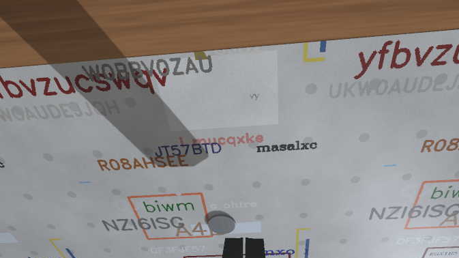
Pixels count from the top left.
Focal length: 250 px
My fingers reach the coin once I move 1.6 centimetres to the left, 0.3 centimetres up and 2.7 centimetres forward.
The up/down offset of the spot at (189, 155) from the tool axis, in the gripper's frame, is 5.6 centimetres up.
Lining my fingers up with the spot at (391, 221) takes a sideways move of 10.0 centimetres to the right.
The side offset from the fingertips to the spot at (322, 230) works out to 5.4 centimetres to the right.
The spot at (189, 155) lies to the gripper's left.
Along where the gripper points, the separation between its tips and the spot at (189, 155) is 0.8 centimetres.
